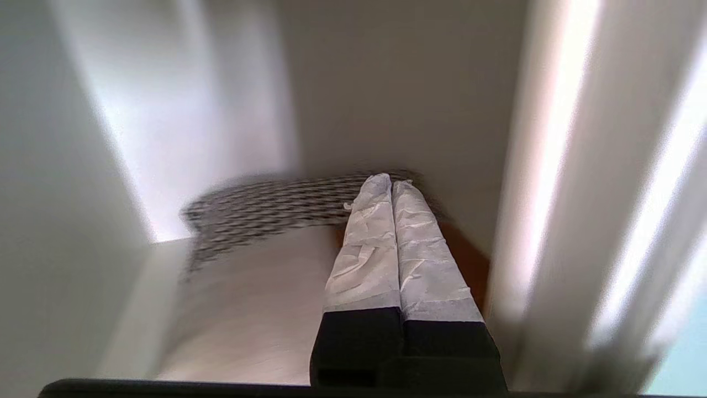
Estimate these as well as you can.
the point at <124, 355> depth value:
17 inches
